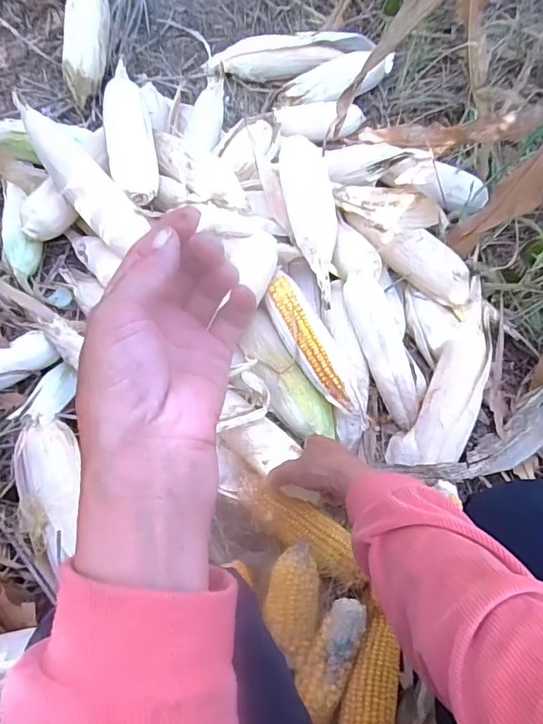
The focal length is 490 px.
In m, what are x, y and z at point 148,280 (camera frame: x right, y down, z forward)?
(-0.058, -0.039, 0.231)

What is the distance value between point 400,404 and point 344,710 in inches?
14.00

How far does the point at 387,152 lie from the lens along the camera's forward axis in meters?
0.750

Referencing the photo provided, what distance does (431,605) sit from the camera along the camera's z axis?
314 millimetres

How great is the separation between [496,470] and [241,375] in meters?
0.350

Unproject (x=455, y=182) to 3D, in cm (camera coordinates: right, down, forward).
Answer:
(29.7, -29.1, 79.5)

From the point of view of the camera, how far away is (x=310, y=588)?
557mm

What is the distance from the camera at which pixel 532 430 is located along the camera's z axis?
657mm

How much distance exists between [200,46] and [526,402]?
2.759 feet

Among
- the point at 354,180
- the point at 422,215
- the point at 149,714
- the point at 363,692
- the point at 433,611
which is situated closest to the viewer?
the point at 149,714

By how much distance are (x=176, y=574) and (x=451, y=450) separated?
48.6 centimetres

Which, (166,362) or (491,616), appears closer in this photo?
(166,362)

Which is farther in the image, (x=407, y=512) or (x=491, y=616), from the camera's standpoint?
(x=407, y=512)

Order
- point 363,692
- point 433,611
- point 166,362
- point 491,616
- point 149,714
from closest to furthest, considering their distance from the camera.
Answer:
point 149,714, point 166,362, point 491,616, point 433,611, point 363,692

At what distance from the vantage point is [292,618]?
0.542 m

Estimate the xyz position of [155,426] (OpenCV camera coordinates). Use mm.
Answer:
(-52, 29, 219)

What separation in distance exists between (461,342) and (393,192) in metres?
0.220

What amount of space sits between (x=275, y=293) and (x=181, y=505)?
470 millimetres

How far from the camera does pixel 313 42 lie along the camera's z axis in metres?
0.882

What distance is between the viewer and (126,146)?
0.696 meters

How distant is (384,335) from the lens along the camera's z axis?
64.4cm

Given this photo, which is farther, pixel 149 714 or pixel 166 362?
pixel 166 362

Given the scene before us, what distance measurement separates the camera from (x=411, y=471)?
24.38 inches
